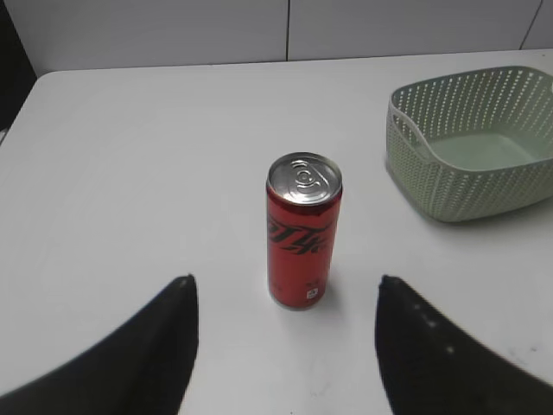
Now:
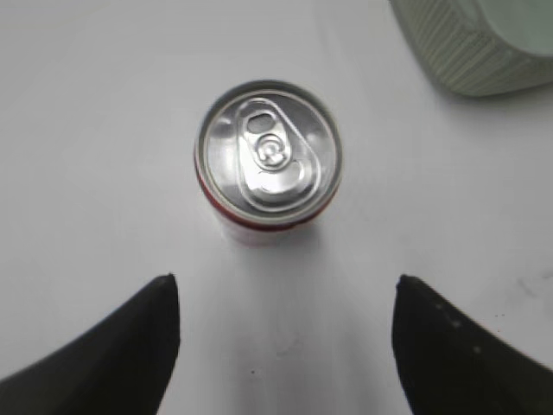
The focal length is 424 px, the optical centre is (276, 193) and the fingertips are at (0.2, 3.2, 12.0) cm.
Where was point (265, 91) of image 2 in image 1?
[302, 156]
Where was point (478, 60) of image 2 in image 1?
[437, 184]
